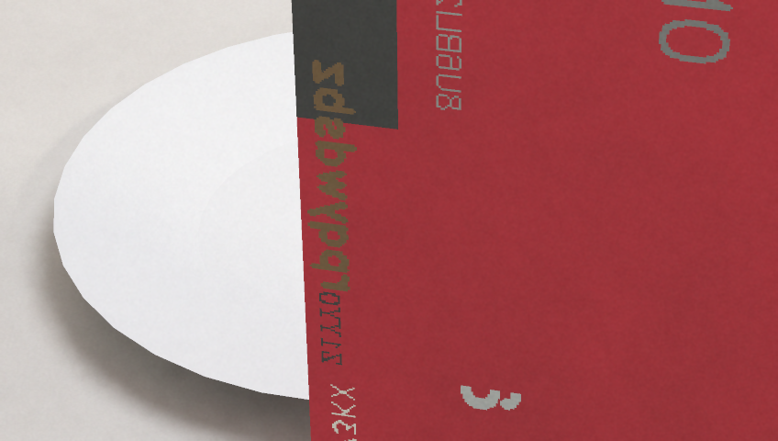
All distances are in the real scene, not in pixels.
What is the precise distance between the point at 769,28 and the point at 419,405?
10.4 centimetres

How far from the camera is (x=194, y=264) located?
2.076ft

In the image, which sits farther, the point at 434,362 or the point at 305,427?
the point at 305,427

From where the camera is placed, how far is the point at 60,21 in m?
0.755

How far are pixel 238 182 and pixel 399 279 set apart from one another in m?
0.287

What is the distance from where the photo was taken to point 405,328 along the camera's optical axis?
39.2 centimetres

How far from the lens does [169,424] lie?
58.4 centimetres

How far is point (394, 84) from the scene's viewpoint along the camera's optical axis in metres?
0.362

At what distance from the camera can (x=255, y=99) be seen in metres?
0.692

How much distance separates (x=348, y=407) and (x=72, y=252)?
229 millimetres

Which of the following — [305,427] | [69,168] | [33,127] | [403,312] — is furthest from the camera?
[33,127]

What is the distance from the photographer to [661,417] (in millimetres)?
390

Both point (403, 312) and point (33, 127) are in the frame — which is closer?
point (403, 312)

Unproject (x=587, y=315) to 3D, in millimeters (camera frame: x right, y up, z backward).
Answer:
(35, -16, -380)

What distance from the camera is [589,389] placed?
39.0cm

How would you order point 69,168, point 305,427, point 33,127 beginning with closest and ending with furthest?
point 305,427 < point 69,168 < point 33,127

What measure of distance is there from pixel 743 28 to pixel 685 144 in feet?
0.079

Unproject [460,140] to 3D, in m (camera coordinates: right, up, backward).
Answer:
(0.012, 0.013, -0.365)

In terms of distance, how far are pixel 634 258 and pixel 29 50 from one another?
0.408 m

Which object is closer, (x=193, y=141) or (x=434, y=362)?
(x=434, y=362)

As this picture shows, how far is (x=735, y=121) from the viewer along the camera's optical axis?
0.350 m

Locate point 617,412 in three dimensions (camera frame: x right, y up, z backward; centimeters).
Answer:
(4.1, -3.4, -39.1)

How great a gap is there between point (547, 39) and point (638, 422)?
7.9cm
